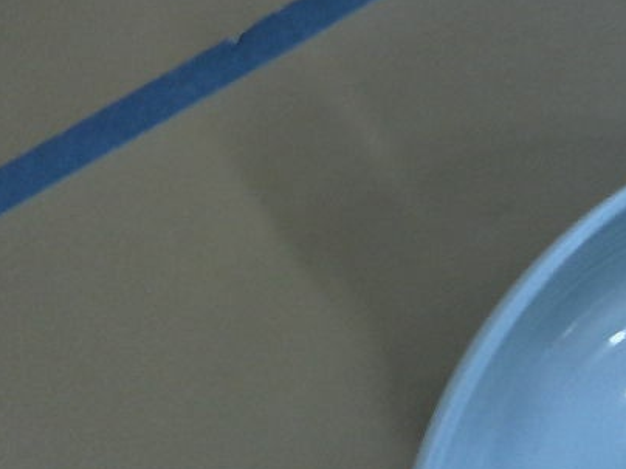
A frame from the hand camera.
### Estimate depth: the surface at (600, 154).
The camera sees the surface at (600, 154) at a depth of 19.1 centimeters.

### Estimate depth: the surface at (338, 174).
The camera sees the surface at (338, 174) at a depth of 18.5 centimeters.

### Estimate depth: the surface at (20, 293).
The camera sees the surface at (20, 293) at a depth of 18.0 centimeters.

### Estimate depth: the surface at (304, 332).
The camera sees the surface at (304, 332) at a depth of 18.7 centimeters.

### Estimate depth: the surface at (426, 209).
The camera sees the surface at (426, 209) at a depth of 18.8 centimeters.

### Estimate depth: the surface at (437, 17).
The camera sees the surface at (437, 17) at a depth of 18.4 centimeters.

